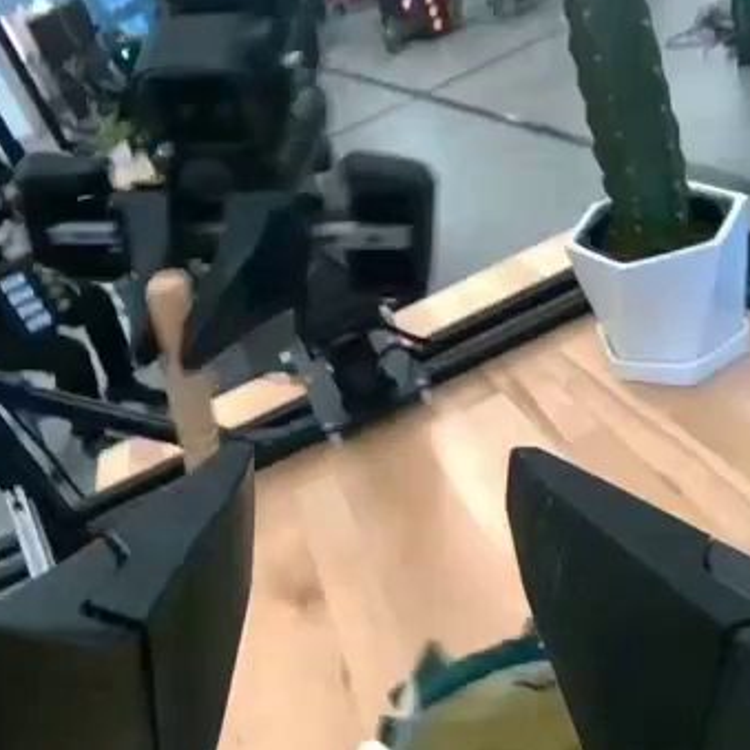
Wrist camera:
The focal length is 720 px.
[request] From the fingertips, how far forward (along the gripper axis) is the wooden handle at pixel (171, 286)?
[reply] 16.6 cm
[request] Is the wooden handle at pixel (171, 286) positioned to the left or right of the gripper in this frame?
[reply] left
